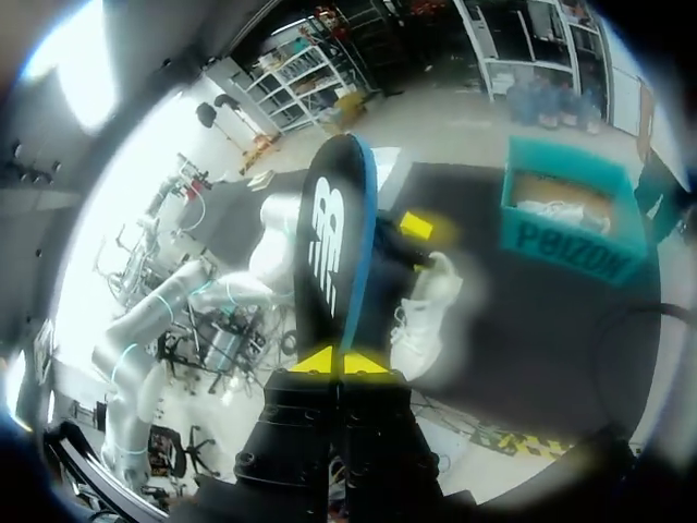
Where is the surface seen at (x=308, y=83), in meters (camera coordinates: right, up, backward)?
(-0.560, 3.053, -2.978)

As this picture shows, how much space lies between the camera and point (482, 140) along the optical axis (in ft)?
5.42

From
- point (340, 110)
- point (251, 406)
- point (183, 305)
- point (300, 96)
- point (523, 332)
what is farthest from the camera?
point (300, 96)

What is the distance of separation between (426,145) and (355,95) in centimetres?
169.4

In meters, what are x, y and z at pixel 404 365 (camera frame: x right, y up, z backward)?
(0.133, -0.214, -0.442)

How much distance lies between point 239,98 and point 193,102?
1050 mm

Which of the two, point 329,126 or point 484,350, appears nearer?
point 484,350

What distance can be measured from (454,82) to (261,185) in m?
3.26

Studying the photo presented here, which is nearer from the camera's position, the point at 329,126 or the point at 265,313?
the point at 265,313

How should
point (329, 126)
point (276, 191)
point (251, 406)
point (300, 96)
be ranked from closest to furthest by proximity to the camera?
point (276, 191), point (251, 406), point (329, 126), point (300, 96)

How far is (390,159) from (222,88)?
503.3 centimetres

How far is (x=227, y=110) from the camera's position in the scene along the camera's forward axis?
3575 millimetres

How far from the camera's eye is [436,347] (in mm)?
448

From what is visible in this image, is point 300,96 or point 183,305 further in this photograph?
point 300,96

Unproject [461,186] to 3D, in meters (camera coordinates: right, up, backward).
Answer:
(0.382, 0.248, -0.637)

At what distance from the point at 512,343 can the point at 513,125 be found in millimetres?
2342

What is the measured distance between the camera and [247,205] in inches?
58.16

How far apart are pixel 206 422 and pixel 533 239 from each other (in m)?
2.97

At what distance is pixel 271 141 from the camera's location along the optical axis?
4600 millimetres

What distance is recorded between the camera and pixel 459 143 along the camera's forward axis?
179.0 cm

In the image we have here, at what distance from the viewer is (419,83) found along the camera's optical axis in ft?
9.16

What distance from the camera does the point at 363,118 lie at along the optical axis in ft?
9.87

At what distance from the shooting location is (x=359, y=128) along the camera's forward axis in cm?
288.4
